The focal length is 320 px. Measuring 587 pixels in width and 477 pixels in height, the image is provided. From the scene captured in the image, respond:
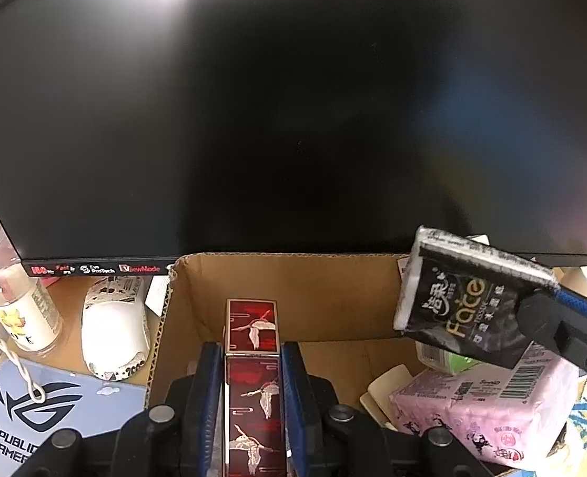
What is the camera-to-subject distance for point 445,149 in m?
0.172

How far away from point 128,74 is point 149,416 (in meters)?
0.139

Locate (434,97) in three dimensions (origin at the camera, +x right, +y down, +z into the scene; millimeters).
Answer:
(76, -75, 149)

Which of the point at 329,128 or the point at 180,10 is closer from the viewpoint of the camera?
the point at 180,10

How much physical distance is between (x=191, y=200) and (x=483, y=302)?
153mm

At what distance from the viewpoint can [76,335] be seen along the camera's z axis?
0.248 metres

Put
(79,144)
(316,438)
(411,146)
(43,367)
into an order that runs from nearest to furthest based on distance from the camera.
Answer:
(316,438), (79,144), (411,146), (43,367)

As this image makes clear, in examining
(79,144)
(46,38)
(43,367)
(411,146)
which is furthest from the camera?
(43,367)

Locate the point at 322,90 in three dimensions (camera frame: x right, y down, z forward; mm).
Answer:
(15, -70, 143)

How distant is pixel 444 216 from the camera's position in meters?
0.207

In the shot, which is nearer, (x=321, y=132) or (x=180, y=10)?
(x=180, y=10)

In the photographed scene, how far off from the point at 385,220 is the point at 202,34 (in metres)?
0.150

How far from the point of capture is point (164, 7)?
0.104 metres

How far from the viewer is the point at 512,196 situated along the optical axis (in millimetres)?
202

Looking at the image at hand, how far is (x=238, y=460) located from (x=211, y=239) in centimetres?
13.6

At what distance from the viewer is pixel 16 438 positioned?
0.494 feet

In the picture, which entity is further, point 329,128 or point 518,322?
point 329,128

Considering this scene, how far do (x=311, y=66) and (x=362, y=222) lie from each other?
0.102 m

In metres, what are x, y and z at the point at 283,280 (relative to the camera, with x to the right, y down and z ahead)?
(-0.006, 0.028, 0.214)

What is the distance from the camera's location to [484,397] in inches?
4.91

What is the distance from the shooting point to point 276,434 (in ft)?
0.301

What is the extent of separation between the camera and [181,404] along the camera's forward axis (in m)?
0.078

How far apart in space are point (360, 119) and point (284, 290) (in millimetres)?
123
